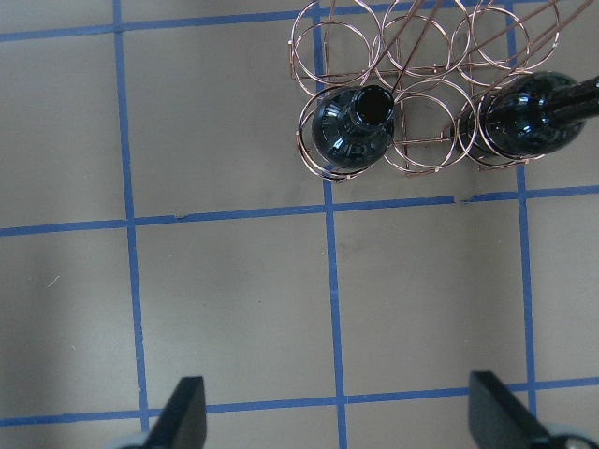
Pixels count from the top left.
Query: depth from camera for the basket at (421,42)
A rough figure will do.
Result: ~53 centimeters
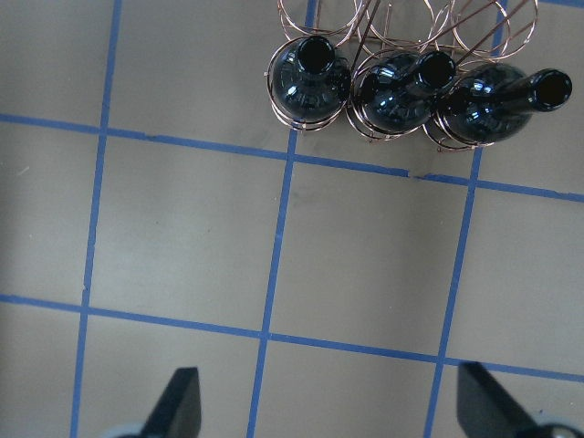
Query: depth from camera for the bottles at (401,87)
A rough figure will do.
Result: ~35 centimeters
